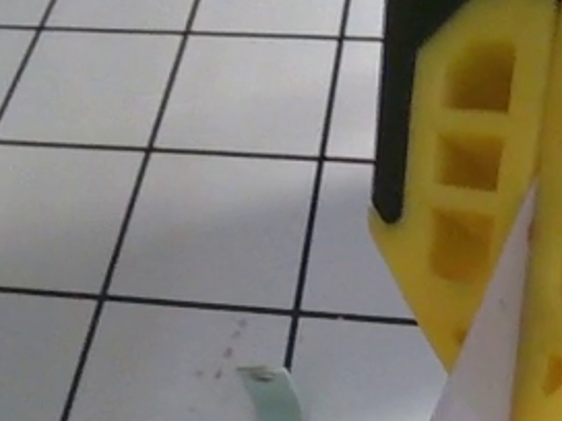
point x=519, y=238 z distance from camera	4in.
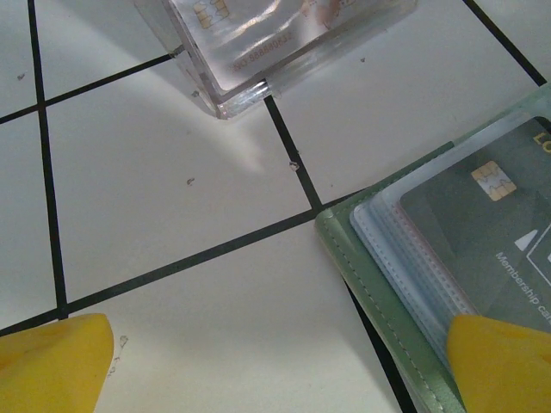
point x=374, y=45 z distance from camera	6in.
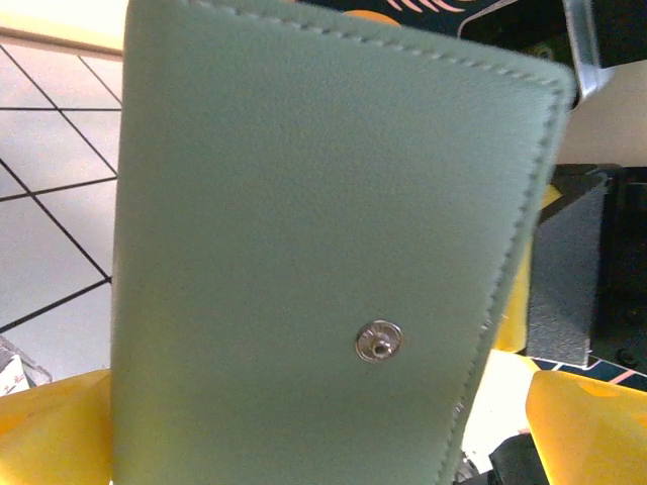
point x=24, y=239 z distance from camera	12in.
